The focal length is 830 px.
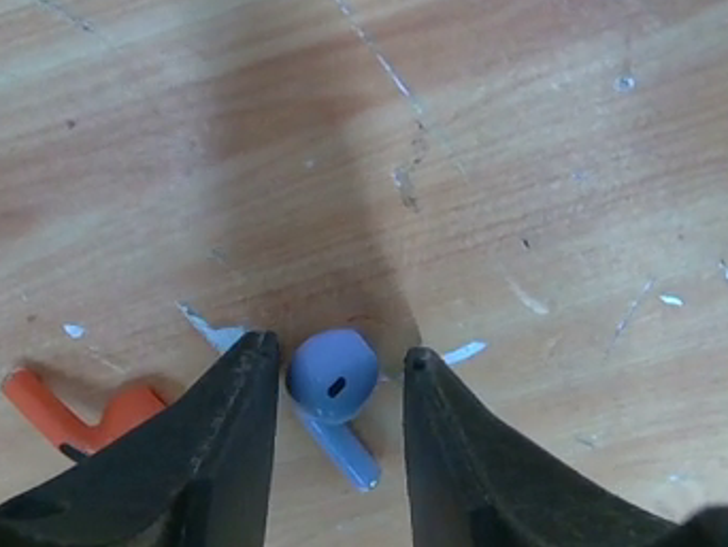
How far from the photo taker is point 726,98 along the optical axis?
13.6 cm

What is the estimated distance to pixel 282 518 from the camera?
0.165m

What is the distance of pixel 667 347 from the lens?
0.499ft

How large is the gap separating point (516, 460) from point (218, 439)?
0.111 feet

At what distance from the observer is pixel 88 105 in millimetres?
134

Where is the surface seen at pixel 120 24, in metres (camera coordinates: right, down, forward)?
(-0.039, -0.040, 0.130)

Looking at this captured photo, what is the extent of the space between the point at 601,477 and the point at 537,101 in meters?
0.074

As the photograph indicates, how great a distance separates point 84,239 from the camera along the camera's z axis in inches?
5.62

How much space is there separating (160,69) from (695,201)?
0.092 meters

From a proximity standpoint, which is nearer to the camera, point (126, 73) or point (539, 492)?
point (539, 492)

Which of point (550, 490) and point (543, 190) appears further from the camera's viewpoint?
point (543, 190)

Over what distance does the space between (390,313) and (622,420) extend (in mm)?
49

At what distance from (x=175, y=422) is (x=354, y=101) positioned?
0.061 metres

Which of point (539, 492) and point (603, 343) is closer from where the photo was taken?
point (539, 492)

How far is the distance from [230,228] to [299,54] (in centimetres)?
3.2

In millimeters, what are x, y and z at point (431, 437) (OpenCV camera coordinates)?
(8, 19, 100)

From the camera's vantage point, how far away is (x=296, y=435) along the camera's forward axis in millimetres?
157

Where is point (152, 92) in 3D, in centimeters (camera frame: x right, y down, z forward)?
(-3.5, -2.9, 13.4)

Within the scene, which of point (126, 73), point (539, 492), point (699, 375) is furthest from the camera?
point (699, 375)

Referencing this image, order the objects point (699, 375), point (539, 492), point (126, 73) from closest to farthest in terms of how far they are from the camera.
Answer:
point (539, 492), point (126, 73), point (699, 375)

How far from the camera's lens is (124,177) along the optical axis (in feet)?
0.455

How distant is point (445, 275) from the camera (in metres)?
0.146

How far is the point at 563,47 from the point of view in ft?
0.434
